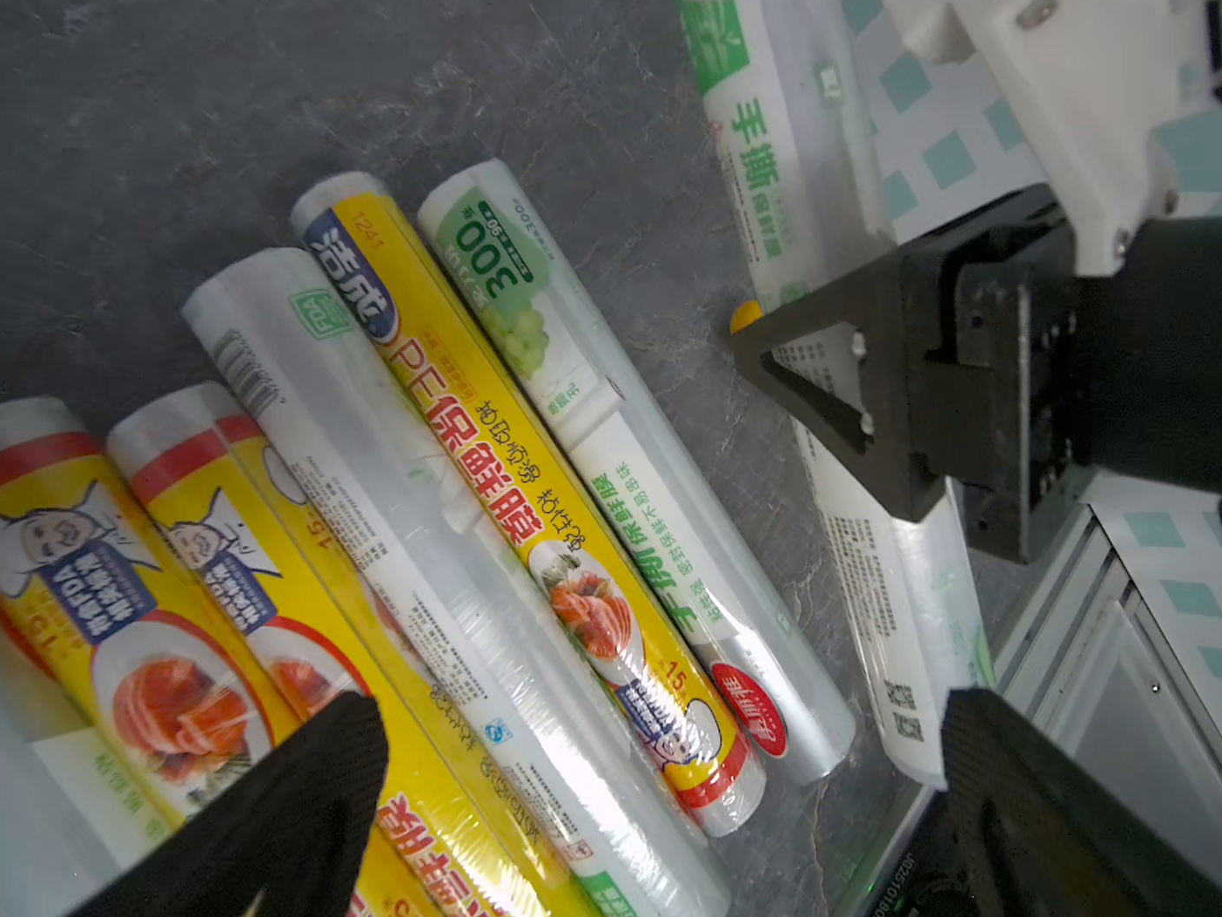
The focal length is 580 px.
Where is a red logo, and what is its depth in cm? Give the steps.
Position in the image: (754, 709)
Edge pixels: (727, 664), (782, 754)
Apparent span = √((782 − 727)² + (754 − 664)²) = 105 px
Physical span ≈ 4.9 cm
Distance = focal length × physical span / apparent span = 580 × 4.9 / 105 = 27.1 cm
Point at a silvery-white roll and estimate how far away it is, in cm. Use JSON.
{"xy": [307, 375], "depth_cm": 20.7}
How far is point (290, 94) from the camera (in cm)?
26.8
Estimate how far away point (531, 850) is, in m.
0.220
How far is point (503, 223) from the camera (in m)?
0.250
